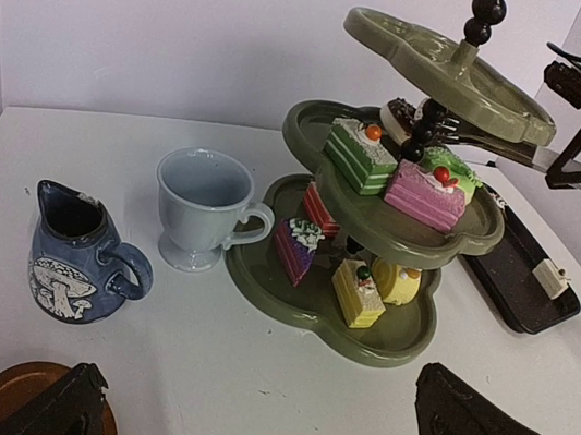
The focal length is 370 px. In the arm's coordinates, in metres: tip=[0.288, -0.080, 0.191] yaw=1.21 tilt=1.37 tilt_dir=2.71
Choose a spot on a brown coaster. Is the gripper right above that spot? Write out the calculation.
Brown coaster: pixel (7, 393)
Going straight down, the gripper lands: below the image
Error right in the image ≈ -0.137 m
Error up in the image ≈ 0.032 m
Image right, in the arm's axes = (cos(yaw), sin(yaw)) = (cos(1.21), sin(1.21)) = (0.353, 0.936)
Image up, in the arm's axes = (-sin(yaw), cos(yaw)) = (-0.936, 0.353)
Move = error right × image right + error up × image up = -0.137 × (0.353, 0.936) + 0.032 × (-0.936, 0.353) = (-0.078, -0.117) m
Target = tip + move = (0.288, -0.080) + (-0.078, -0.117) = (0.210, -0.197) m
Distance to move = √((-0.078)² + (-0.117)²) = 0.141 m
Lined up (within 0.02 m)? 0.141 ≥ 0.02, so no
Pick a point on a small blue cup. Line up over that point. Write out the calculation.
Small blue cup: pixel (75, 254)
Going straight down, the gripper lands: below the image
Error right in the image ≈ -0.104 m
Error up in the image ≈ 0.128 m
Image right, in the arm's axes = (cos(yaw), sin(yaw)) = (cos(1.21), sin(1.21)) = (0.353, 0.936)
Image up, in the arm's axes = (-sin(yaw), cos(yaw)) = (-0.936, 0.353)
Move = error right × image right + error up × image up = -0.104 × (0.353, 0.936) + 0.128 × (-0.936, 0.353) = (-0.157, -0.052) m
Target = tip + move = (0.288, -0.080) + (-0.157, -0.052) = (0.131, -0.132) m
Distance to move = √((-0.157)² + (-0.052)²) = 0.165 m
Lined up before moving (within 0.02 m)? 0.165 ≥ 0.02, so no
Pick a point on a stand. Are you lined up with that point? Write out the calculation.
Stand: pixel (391, 336)
Going straight down, the gripper lands: below the image
Error right in the image ≈ 0.194 m
Error up in the image ≈ 0.149 m
Image right, in the arm's axes = (cos(yaw), sin(yaw)) = (cos(1.21), sin(1.21)) = (0.353, 0.936)
Image up, in the arm's axes = (-sin(yaw), cos(yaw)) = (-0.936, 0.353)
Move = error right × image right + error up × image up = 0.194 × (0.353, 0.936) + 0.149 × (-0.936, 0.353) = (-0.071, 0.234) m
Target = tip + move = (0.288, -0.080) + (-0.071, 0.234) = (0.217, 0.154) m
Distance to move = √((-0.071)² + 0.234²) = 0.245 m
Lined up (within 0.02 m)? 0.245 ≥ 0.02, so no
